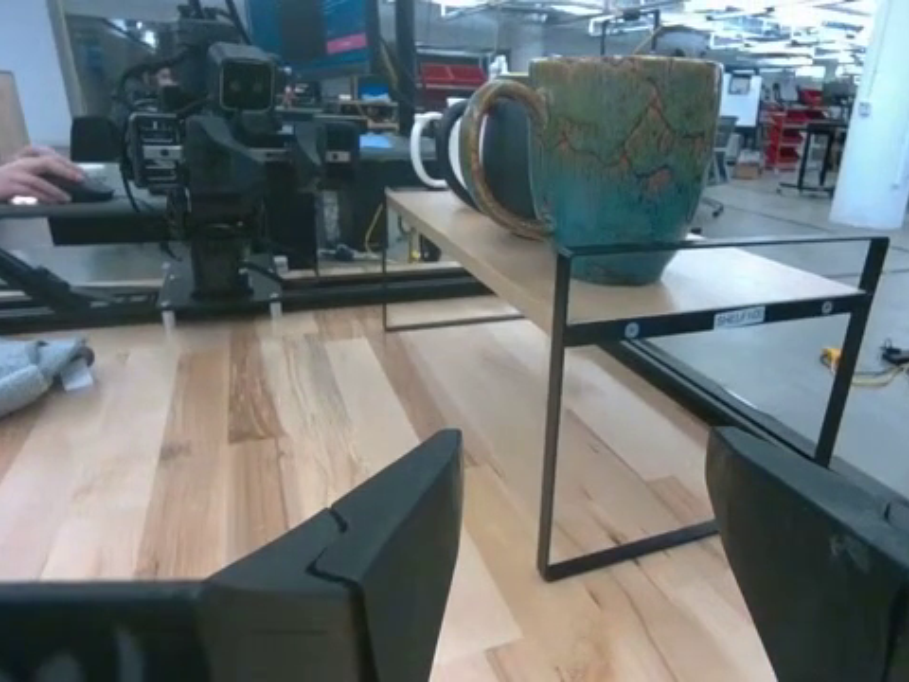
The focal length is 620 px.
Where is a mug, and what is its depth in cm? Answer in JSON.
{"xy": [623, 110], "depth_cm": 28.9}
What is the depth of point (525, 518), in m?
0.387
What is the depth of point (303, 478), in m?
0.413
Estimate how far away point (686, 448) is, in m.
0.476
